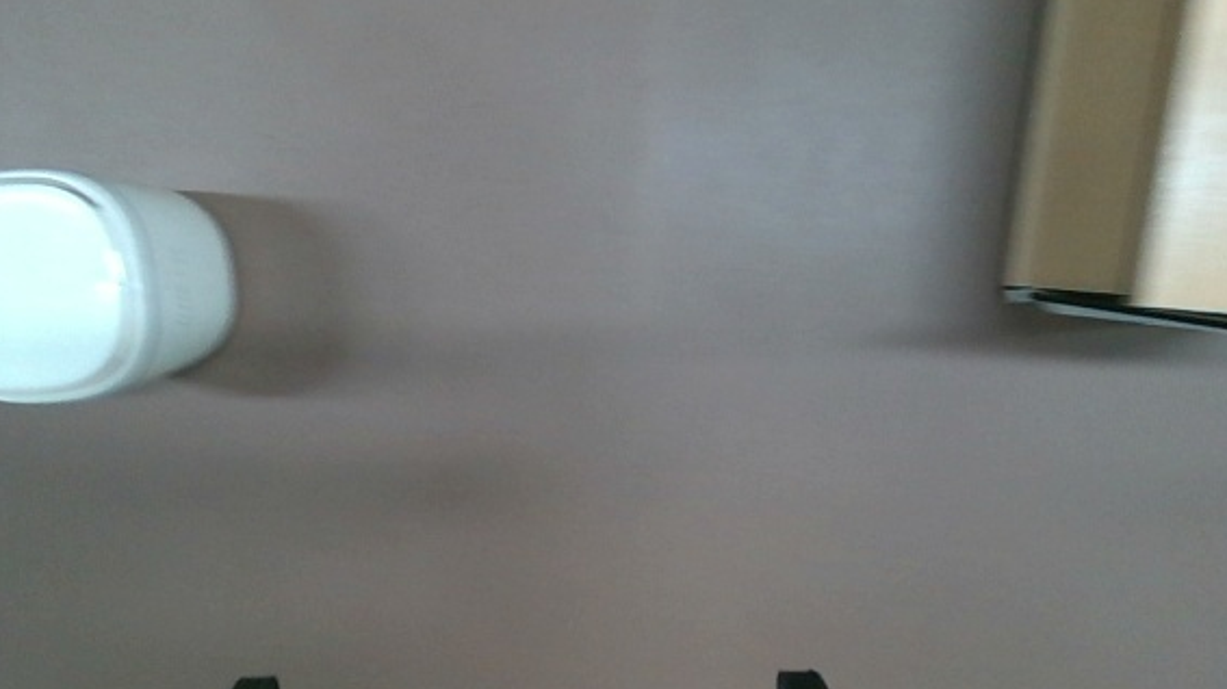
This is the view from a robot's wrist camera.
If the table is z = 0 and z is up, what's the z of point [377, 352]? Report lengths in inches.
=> 0.0
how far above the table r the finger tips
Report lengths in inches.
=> 17.2
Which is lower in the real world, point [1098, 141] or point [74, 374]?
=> point [1098, 141]
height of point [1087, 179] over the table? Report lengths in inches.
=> 2.5
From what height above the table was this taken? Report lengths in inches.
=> 22.7
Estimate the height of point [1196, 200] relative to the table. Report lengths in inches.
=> 6.3
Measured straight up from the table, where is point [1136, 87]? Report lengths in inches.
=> 4.2
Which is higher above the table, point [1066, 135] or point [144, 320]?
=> point [144, 320]
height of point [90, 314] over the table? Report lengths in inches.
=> 5.0
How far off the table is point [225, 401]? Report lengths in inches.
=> 0.0
